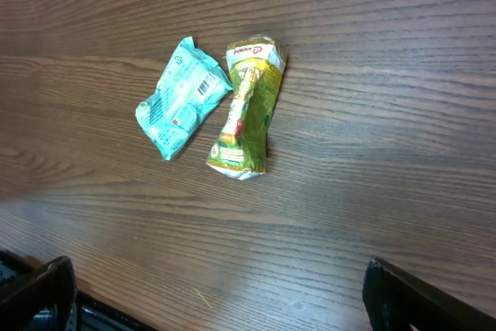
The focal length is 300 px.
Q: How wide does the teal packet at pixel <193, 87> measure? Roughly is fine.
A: 7 centimeters.
